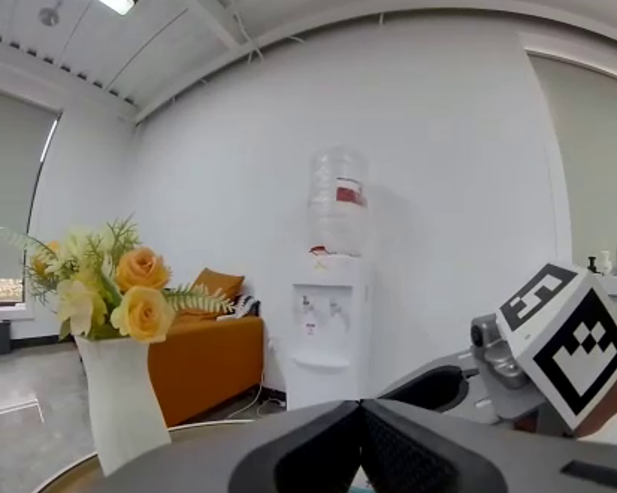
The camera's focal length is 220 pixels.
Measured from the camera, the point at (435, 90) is 42.9 in away.
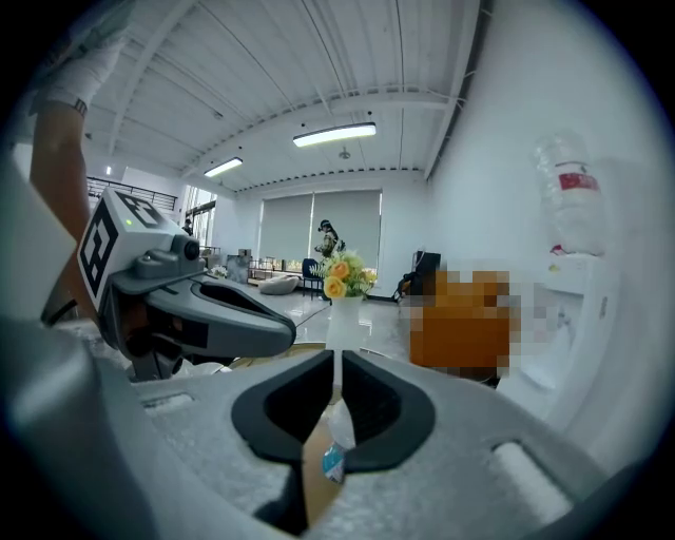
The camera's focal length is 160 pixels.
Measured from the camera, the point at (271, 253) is 172.8 in away.
